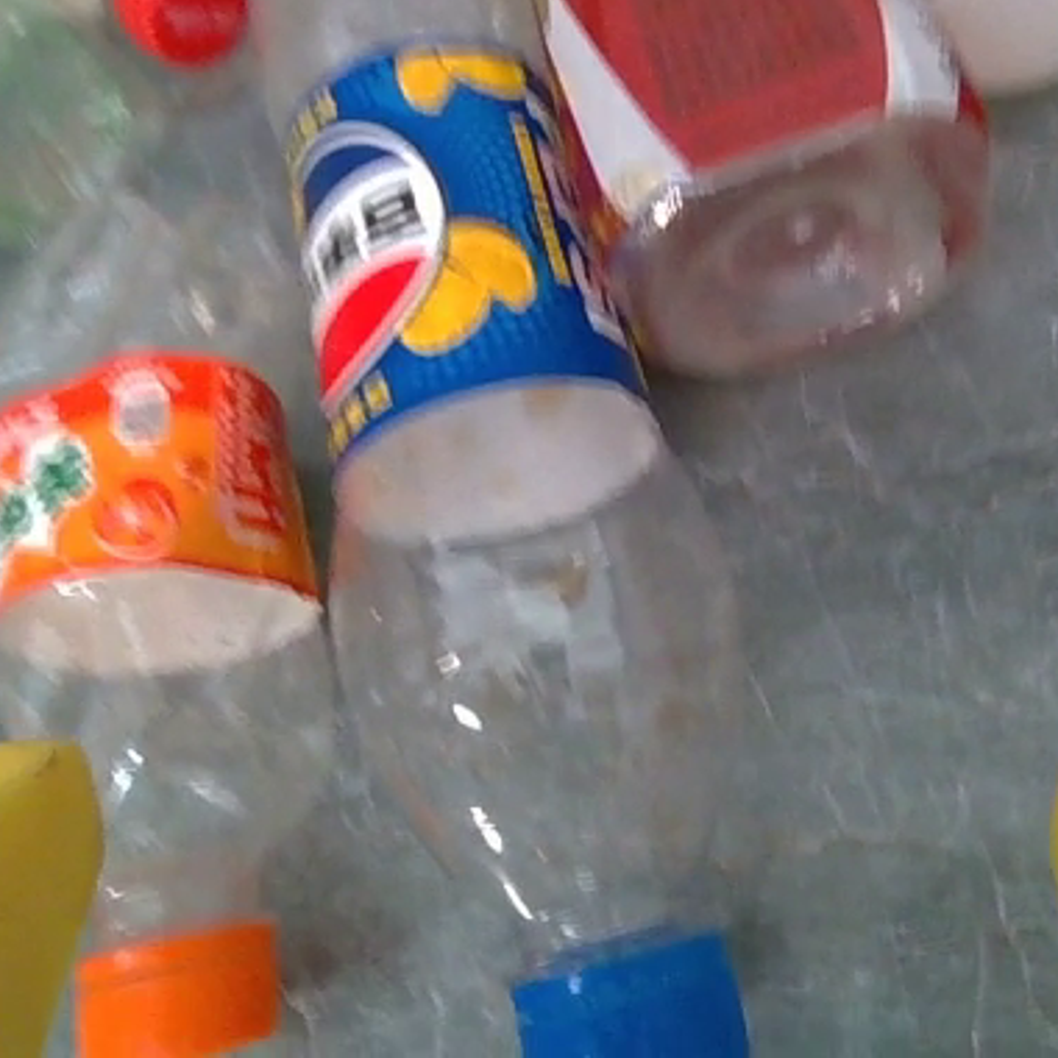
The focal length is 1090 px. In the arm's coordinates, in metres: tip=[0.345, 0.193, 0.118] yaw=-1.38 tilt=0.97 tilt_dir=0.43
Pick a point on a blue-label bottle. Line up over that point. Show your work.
Blue-label bottle: pixel (477, 419)
Spot straight below the gripper: (771, 862)
Gap right in the picture ≈ -0.030 m
Gap up in the picture ≈ 0.059 m
Picture right, in the arm's axes = (cos(yaw), sin(yaw)) = (cos(-1.38), sin(-1.38)) = (0.190, -0.982)
Picture up, in the arm's axes = (-sin(yaw), cos(yaw)) = (0.982, 0.190)
Move = gap right · picture right + gap up · picture up = -0.030 · (0.190, -0.982) + 0.059 · (0.982, 0.190) = (0.052, 0.041) m
New position = tip + move = (0.345, 0.193) + (0.052, 0.041) = (0.397, 0.234) m
Distance to move = √(0.052² + 0.041²) = 0.066 m
Lined up already (within 0.02 m)? 0.066 ≥ 0.02, so no
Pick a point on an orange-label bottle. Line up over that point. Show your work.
Orange-label bottle: pixel (146, 530)
Spot straight below the gripper: (771, 862)
Gap right in the picture ≈ -0.090 m
Gap up in the picture ≈ 0.048 m
Picture right, in the arm's axes = (cos(yaw), sin(yaw)) = (cos(-1.38), sin(-1.38)) = (0.190, -0.982)
Picture up, in the arm's axes = (-sin(yaw), cos(yaw)) = (0.982, 0.190)
Move = gap right · picture right + gap up · picture up = -0.090 · (0.190, -0.982) + 0.048 · (0.982, 0.190) = (0.030, 0.098) m
New position = tip + move = (0.345, 0.193) + (0.030, 0.098) = (0.375, 0.291) m
Distance to move = √(0.030² + 0.098²) = 0.102 m
Lined up already (within 0.02 m)? 0.102 ≥ 0.02, so no
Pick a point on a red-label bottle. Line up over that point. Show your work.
Red-label bottle: pixel (744, 29)
Spot straight below the gripper: (771, 862)
Gap right in the picture ≈ 0.016 m (measured parallel to the ground, though from here the point appears left of the landing spot)
Gap up in the picture ≈ 0.117 m
Picture right, in the arm's axes = (cos(yaw), sin(yaw)) = (cos(-1.38), sin(-1.38)) = (0.190, -0.982)
Picture up, in the arm's axes = (-sin(yaw), cos(yaw)) = (0.982, 0.190)
Move = gap right · picture right + gap up · picture up = 0.016 · (0.190, -0.982) + 0.117 · (0.982, 0.190) = (0.118, 0.007) m
New position = tip + move = (0.345, 0.193) + (0.118, 0.007) = (0.463, 0.200) m
Distance to move = √(0.118² + 0.007²) = 0.118 m
Lined up already (within 0.02 m)? 0.118 ≥ 0.02, so no
